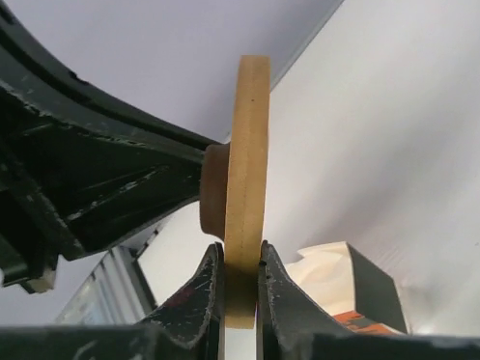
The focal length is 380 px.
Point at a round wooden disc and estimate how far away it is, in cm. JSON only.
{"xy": [251, 108], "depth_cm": 12.4}
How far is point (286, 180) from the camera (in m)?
0.490
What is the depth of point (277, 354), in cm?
4.1
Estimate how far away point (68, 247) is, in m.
0.160
